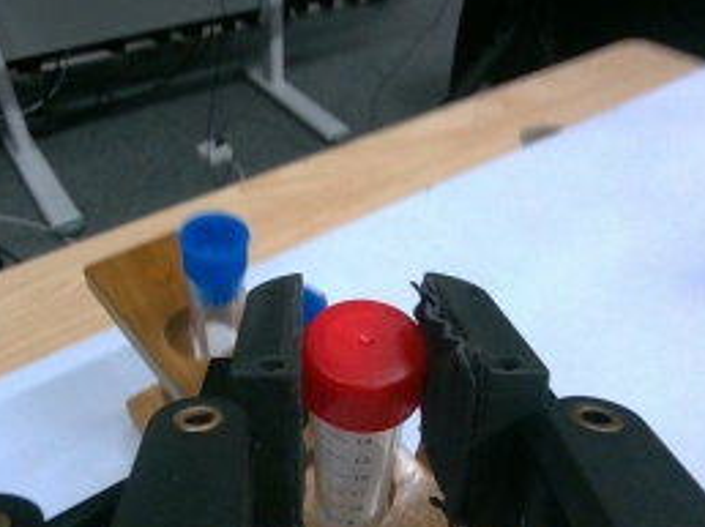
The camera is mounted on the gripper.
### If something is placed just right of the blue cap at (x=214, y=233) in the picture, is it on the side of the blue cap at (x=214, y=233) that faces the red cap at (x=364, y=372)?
Yes

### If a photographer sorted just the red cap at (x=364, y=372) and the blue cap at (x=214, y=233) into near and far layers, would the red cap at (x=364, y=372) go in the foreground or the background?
The foreground

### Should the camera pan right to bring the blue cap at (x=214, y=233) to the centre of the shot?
No

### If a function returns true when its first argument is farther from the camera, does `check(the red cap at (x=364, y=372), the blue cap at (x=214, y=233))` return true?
No

